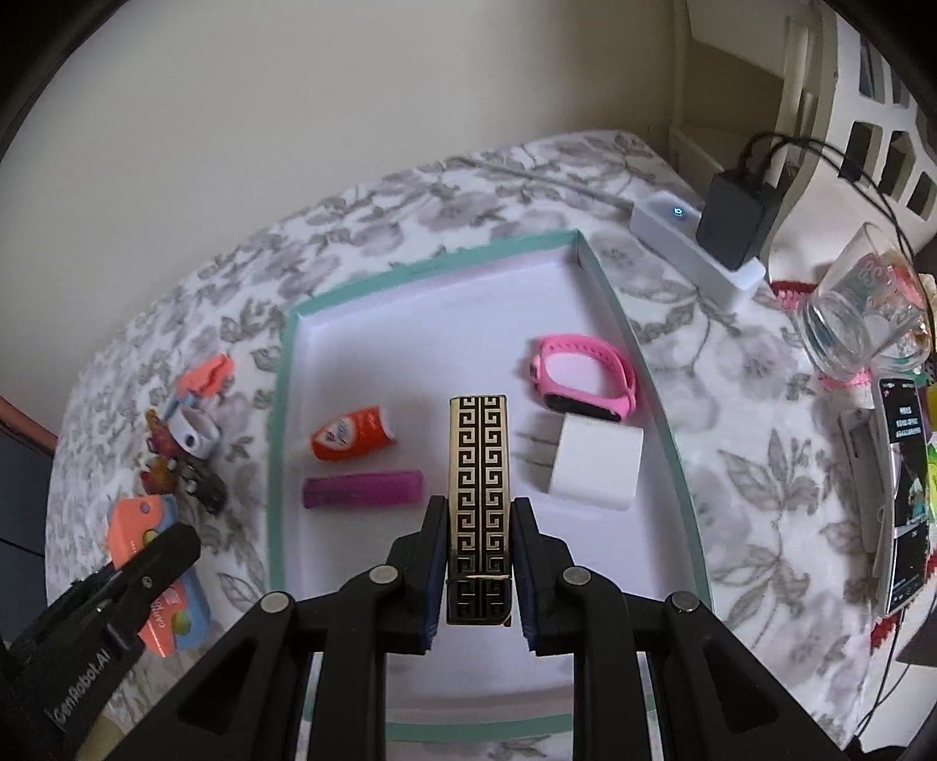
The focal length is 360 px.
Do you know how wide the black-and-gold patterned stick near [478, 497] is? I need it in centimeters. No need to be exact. 2 cm
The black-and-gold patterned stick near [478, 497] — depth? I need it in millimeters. 114 mm
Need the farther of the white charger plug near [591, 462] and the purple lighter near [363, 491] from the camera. The purple lighter
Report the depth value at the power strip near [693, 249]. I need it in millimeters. 206 mm
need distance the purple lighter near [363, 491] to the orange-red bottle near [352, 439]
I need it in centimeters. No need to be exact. 3 cm
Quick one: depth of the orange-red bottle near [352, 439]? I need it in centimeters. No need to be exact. 20 cm
